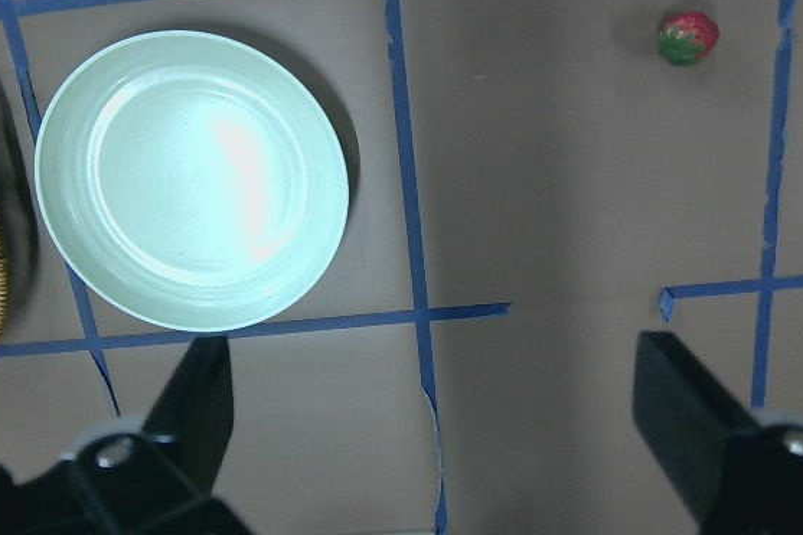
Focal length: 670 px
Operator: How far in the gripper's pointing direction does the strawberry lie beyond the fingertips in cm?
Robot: 25.3 cm
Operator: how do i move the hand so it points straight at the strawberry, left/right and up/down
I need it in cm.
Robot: 15.8 cm right and 7.5 cm up
